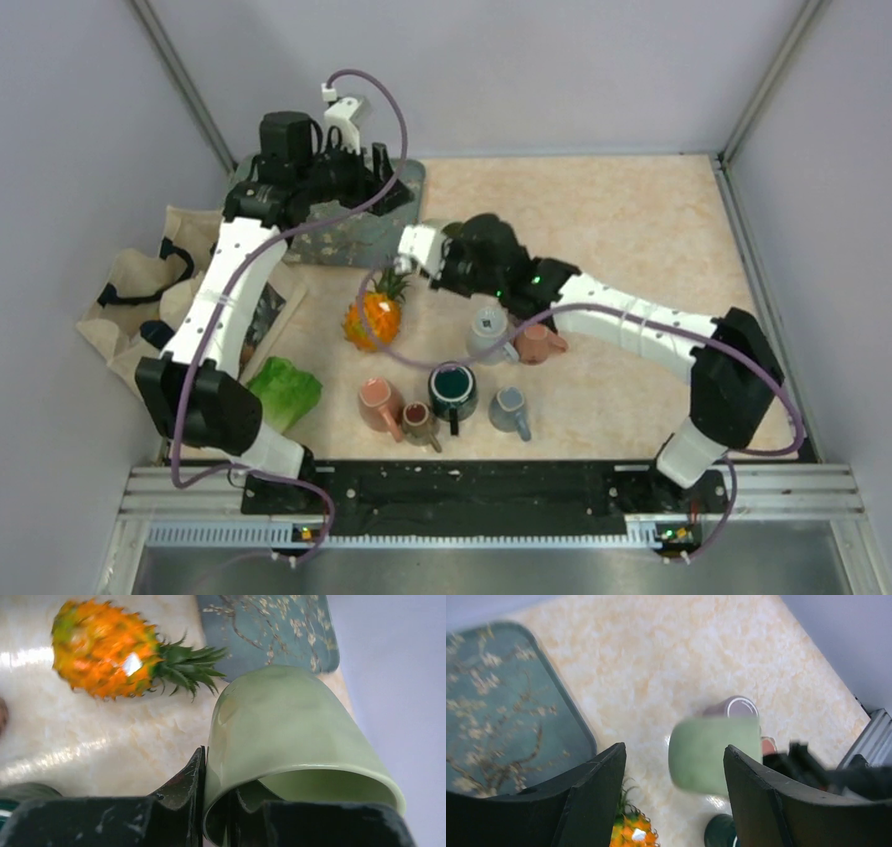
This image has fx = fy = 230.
Please find the distance between the purple mug located at (733, 706) and the gripper's fingertips. I need it in mm.
roughly 307 millimeters
